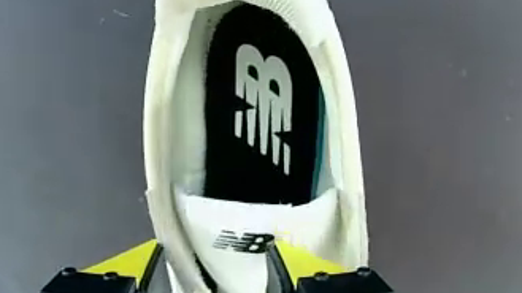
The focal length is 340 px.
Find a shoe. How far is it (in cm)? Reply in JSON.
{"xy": [249, 122], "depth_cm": 16.0}
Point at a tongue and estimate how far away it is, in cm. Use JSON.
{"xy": [229, 233], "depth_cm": 11.0}
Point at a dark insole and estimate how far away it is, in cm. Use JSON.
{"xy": [264, 95], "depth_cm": 15.4}
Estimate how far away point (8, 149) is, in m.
0.224
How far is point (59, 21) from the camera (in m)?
0.204
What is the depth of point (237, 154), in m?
0.164
